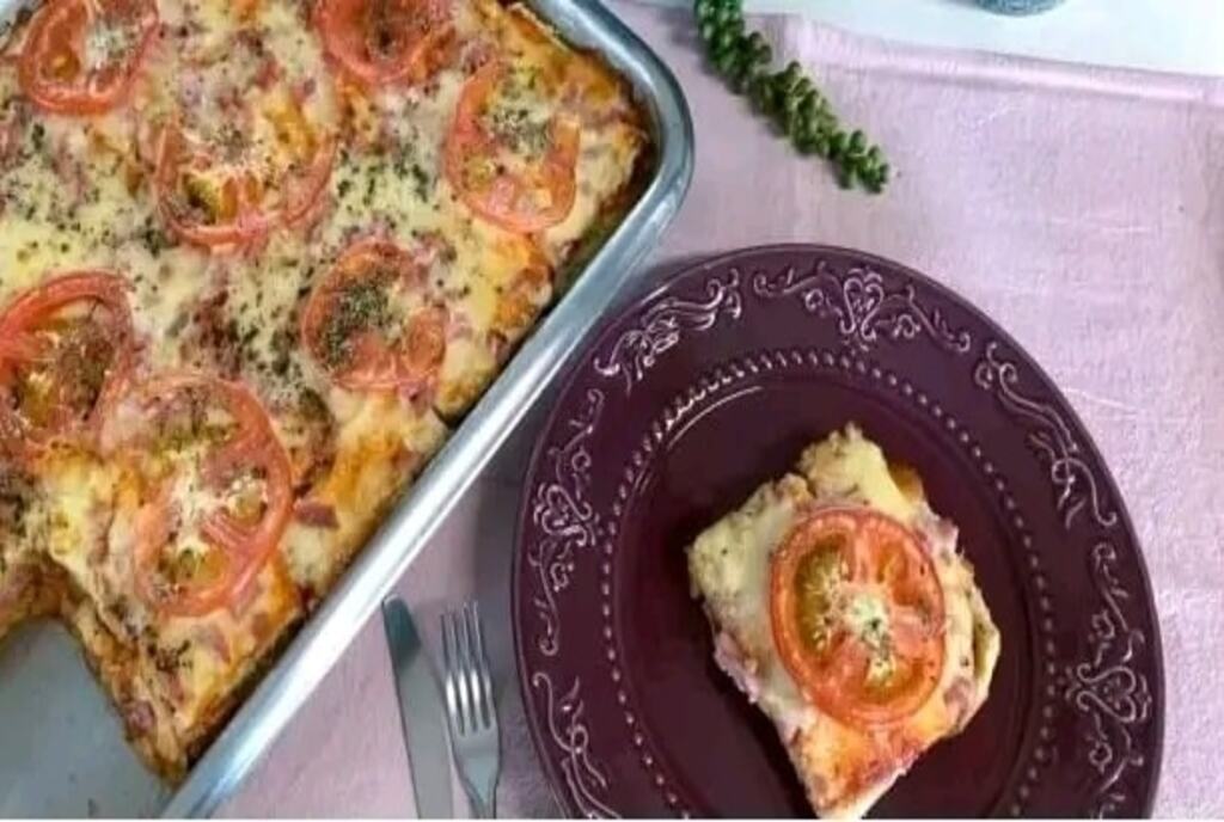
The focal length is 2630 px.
### distance camera the fork tines at (466, 673)
(Unit: inches) No need to be exact. Answer in a sentence.
That's 39 inches.

### distance camera the tomato slice with seeds at (200, 490)
(Unit: inches) No need to be exact. Tell me briefly.
37 inches.

### What is the Euclidean distance between the fork tines at (466, 673) and the tomato slice with seeds at (200, 490), in inches? No need to be exact. Tell me briefly.
Around 5 inches.

### If I'm looking through this camera, how far away is the spot at pixel (385, 143), in inches? No need to be exact. Tell me briefly.
About 39 inches from the camera.

### what is distance of the spot at pixel (805, 651) to the camera
(Unit: inches) No need to be exact. Tell me briefly.
Roughly 37 inches from the viewpoint.

